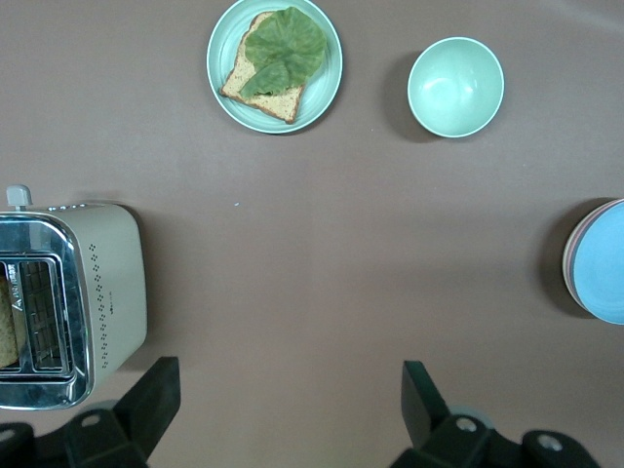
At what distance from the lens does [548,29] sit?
56.1cm

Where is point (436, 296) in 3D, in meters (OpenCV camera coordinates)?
(0.201, 0.097, 0.627)

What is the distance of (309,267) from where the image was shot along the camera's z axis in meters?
0.621

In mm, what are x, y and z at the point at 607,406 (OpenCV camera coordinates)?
(511, 293, 654)

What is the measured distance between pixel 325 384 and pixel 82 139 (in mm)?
565

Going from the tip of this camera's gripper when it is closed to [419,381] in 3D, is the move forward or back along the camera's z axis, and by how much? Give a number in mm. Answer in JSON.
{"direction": "back", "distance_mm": 33}

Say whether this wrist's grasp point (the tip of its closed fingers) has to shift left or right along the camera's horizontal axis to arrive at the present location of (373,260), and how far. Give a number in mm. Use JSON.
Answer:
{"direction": "right", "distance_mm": 106}

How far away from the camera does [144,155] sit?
0.595 meters

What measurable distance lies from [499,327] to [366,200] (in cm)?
31.3

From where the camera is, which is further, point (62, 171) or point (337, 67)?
point (62, 171)

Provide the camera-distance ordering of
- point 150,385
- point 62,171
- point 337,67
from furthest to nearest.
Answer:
point 62,171, point 337,67, point 150,385

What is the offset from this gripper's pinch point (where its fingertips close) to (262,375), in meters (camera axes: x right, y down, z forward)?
(-0.080, 0.176, 0.487)

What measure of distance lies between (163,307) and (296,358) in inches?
9.51

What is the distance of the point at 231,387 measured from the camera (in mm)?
655

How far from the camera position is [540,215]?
605 mm

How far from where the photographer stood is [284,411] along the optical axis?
2.170ft

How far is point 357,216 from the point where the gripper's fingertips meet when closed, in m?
0.460

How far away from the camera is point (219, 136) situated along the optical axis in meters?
0.590

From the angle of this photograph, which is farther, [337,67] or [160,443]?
[160,443]

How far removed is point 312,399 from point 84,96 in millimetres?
618

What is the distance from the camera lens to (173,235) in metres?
0.615

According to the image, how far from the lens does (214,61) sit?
1.828 feet

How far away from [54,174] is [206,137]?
0.832 feet

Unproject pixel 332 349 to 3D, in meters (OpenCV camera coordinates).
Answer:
(0.030, 0.189, 0.642)

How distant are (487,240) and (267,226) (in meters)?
0.358

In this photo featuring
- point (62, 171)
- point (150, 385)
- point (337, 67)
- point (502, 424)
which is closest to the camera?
point (150, 385)

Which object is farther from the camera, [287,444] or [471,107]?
[287,444]
